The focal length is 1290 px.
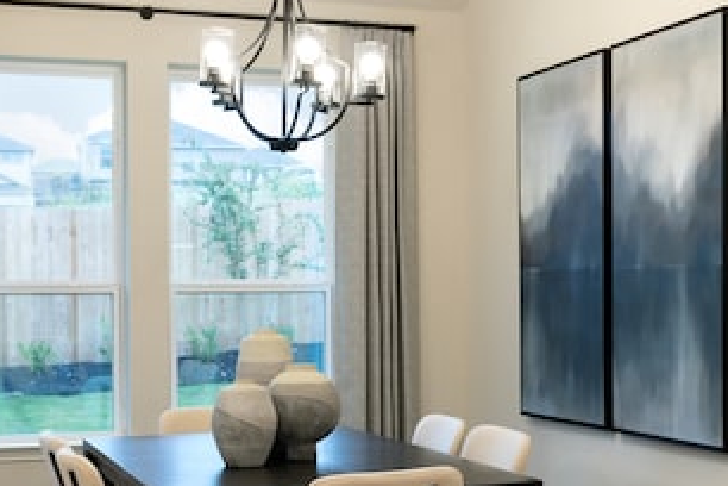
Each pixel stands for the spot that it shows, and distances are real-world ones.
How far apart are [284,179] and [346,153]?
352mm

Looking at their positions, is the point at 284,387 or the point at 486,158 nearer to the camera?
the point at 284,387

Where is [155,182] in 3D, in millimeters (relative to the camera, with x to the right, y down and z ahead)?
(-965, -279, 6037)

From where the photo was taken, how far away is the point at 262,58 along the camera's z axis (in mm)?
6255

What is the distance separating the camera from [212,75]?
3.93 m

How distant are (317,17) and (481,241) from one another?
1.35 meters

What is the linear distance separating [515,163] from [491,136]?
1.05ft

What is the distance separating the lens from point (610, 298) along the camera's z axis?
16.5ft

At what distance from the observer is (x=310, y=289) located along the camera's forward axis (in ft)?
21.1

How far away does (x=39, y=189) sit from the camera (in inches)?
237

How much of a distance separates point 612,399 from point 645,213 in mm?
761

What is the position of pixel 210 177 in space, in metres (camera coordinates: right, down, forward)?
(-0.74, -0.31, 6.25)

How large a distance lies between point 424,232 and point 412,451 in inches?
94.5

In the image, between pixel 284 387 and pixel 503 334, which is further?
pixel 503 334

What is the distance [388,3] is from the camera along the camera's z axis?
21.1 ft

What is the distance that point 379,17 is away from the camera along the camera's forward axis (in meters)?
6.46

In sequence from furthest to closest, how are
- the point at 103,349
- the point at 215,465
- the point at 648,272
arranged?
the point at 103,349 → the point at 648,272 → the point at 215,465

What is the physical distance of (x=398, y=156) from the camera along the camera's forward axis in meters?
6.35

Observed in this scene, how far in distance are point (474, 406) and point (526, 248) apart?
3.42 ft

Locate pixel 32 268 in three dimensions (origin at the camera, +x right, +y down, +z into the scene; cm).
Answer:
(-153, 12, 599)

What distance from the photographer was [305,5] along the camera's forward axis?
6.34 metres

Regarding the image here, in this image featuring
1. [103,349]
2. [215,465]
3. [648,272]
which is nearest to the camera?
[215,465]

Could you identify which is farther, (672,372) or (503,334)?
(503,334)
